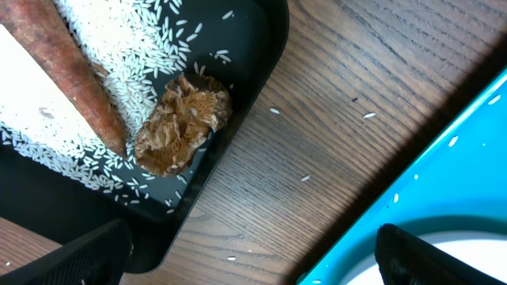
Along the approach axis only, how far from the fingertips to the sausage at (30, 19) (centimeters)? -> Moving straight along its axis, the tool tip reaches the level of the sausage at (30, 19) after 7.0 cm.
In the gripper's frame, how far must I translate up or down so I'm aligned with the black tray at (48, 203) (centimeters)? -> The TCP, moving up or down in the tool frame to center on the black tray at (48, 203), needs to go 4.1 cm down.
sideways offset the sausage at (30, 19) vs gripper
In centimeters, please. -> Lining my fingers up with the sausage at (30, 19) takes a sideways move of 11.0 cm to the left.
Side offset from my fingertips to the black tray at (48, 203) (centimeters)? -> The off-center distance of the black tray at (48, 203) from the gripper centerline is 13.9 cm to the left.
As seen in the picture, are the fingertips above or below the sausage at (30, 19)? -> In the picture, the fingertips are below the sausage at (30, 19).
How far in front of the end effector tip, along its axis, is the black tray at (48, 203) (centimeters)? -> For the fingertips to be even with the black tray at (48, 203), the arm must advance 6.6 cm.
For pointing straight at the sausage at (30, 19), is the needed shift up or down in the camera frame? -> To point right at the sausage at (30, 19), the image-frame shift for the gripper is up.
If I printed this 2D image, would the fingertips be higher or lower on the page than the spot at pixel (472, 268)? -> In the 2D image, the fingertips appear higher than the spot at pixel (472, 268).
